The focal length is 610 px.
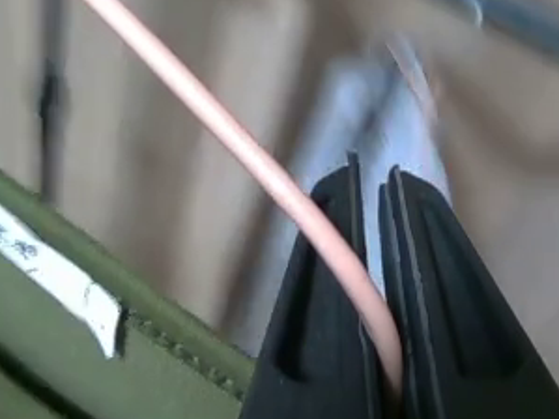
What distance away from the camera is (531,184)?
0.587 metres

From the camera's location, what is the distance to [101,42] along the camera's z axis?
0.818 meters

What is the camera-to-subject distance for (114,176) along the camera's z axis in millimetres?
974

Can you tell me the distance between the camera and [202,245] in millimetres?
855

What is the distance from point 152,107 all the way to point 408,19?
435mm

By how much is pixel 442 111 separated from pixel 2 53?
0.672 m

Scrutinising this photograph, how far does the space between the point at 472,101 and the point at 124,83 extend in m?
0.492

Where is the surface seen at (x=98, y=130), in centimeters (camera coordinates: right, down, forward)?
(-26.6, -11.8, 91.8)

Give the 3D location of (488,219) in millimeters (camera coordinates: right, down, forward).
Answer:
(228, 11, 637)

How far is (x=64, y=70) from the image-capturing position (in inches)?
33.42

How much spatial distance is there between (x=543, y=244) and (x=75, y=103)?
65.7 cm

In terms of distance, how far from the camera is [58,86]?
2.854 ft

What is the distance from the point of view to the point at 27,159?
1.054 metres

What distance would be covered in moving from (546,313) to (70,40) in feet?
2.277

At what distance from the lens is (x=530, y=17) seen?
502 millimetres

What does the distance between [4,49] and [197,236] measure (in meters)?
0.404

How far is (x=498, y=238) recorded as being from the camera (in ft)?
2.121

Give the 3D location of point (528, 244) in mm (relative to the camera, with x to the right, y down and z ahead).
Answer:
(273, 38, 639)
